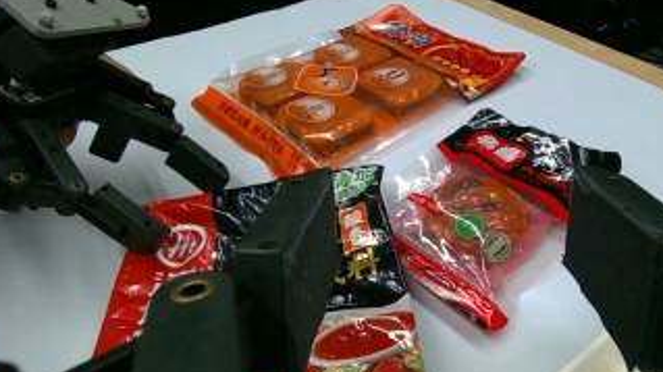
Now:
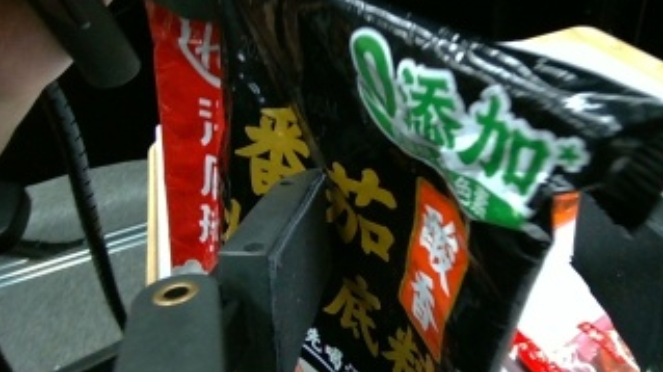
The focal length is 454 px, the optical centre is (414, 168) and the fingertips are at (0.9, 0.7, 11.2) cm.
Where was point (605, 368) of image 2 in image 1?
[428, 223]
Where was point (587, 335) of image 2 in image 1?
[414, 202]
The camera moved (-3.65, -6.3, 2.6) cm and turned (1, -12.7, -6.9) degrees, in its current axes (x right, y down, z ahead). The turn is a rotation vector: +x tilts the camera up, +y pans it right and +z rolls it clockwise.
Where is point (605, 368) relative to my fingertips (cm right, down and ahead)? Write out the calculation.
Match in image 1: (428, 223)
Lens distortion: small
With the camera's turn undone = (428, 223) rotated by (-1, 12.7, 6.9) degrees = (523, 240)
Disparity in y = 240 - 368 = -128 px
Pixels from centre = 240 - 168 = 72 px
Depth = (focal length * move down - pixels from centre * move ahead) / disparity = (454 * (-6.3) - 72 * 2.6) / (-128) = (-2860.2 - 187.2) / (-128) = -3047.4 / (-128) = 23.8 cm
Right of the camera = (x - centre x) * depth / focal length = (605 - 414) * 23.8 / 454 = 10.0 cm
Down from the camera = (y - centre y) * depth / focal length = (368 - 168) * 23.8 / 454 = 10.5 cm
From the fingertips = (right, down, depth) - fingertips = (10.0, 10.5, 23.8) - (0.9, 0.7, 11.2) = (9.1, 9.8, 12.6) cm
Between the fingers? no
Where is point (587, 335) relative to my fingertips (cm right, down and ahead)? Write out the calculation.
Match in image 1: (414, 202)
Lens distortion: small
With the camera's turn undone = (414, 202) rotated by (-1, 12.7, 6.9) degrees = (511, 217)
Disparity in y = 217 - 335 = -118 px
Pixels from centre = 217 - 168 = 49 px
Depth = (focal length * move down - pixels from centre * move ahead) / disparity = (454 * (-6.3) - 49 * 2.6) / (-118) = (-2860.2 - 127.4) / (-118) = -2987.6 / (-118) = 25.3 cm
Right of the camera = (x - centre x) * depth / focal length = (587 - 414) * 25.3 / 454 = 9.6 cm
Down from the camera = (y - centre y) * depth / focal length = (335 - 168) * 25.3 / 454 = 9.3 cm
From the fingertips = (right, down, depth) - fingertips = (9.6, 9.3, 25.3) - (0.9, 0.7, 11.2) = (8.7, 8.6, 14.1) cm
Between the fingers? no
